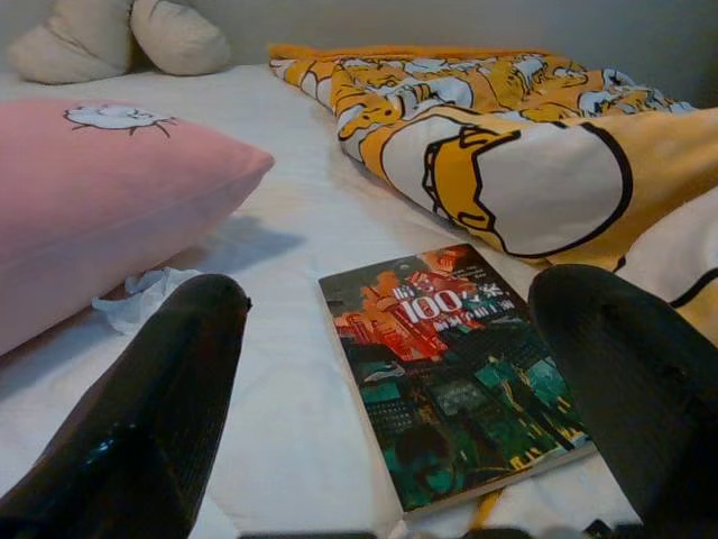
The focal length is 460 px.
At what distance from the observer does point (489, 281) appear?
1.161 feet

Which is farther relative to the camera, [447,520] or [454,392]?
[454,392]

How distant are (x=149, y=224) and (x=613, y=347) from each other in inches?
12.40

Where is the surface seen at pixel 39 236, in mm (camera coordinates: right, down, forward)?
(-193, -18, 277)

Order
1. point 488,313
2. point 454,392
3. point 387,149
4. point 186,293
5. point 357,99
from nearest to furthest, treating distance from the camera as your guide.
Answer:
point 186,293 < point 454,392 < point 488,313 < point 387,149 < point 357,99

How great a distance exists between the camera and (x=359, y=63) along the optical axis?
1053 mm

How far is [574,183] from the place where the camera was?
0.328 m

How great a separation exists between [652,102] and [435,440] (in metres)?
0.797

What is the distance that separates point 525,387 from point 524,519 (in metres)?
0.072

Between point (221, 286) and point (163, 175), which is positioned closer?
point (221, 286)

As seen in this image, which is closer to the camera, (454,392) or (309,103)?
(454,392)

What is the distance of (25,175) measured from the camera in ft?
0.922

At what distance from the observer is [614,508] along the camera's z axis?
0.748 ft

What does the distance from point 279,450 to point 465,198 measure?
260 mm

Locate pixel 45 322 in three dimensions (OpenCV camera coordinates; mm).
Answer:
(-208, 37, 304)

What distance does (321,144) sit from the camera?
2.197 feet

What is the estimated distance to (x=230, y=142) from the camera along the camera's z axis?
37.3cm

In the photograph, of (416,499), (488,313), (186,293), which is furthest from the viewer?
(488,313)

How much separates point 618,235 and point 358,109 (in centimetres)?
45.7

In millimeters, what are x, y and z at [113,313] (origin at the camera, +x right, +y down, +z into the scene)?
(-181, 35, 337)

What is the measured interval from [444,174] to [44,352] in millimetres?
342

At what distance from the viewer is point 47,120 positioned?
0.321 m

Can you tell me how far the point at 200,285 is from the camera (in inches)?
3.57
